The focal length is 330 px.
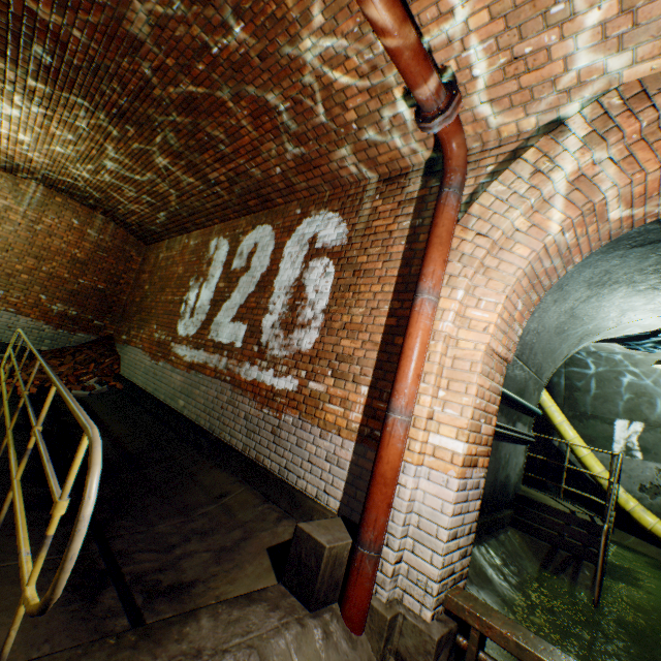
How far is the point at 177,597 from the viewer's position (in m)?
2.31

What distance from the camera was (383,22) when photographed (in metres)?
2.12

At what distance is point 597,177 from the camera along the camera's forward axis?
2.50 m

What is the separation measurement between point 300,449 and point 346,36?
13.0 ft

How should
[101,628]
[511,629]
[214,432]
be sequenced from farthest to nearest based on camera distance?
[214,432]
[511,629]
[101,628]

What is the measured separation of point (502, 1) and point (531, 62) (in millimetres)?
476

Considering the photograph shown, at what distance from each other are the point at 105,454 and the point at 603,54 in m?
6.48

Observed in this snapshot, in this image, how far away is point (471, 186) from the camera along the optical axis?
318 centimetres

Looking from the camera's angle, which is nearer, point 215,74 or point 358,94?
point 358,94

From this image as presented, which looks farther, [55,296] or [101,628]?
[55,296]

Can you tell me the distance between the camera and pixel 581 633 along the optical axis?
3688 millimetres

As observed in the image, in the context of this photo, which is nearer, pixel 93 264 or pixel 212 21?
pixel 212 21

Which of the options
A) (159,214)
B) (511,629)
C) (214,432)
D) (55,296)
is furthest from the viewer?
(55,296)

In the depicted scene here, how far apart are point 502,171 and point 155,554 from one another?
445 cm

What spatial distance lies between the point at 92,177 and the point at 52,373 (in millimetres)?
6543

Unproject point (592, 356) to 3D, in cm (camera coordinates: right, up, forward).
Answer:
(729, -73, 920)

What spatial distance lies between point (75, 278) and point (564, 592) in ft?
40.5

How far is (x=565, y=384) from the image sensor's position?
10.2 metres

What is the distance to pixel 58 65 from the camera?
4121 millimetres

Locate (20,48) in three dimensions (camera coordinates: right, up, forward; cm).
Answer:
(-369, 336, 393)

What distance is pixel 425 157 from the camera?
3.62 metres

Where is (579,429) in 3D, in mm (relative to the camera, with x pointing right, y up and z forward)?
(7523, -2975, 9969)

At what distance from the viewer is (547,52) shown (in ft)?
8.00
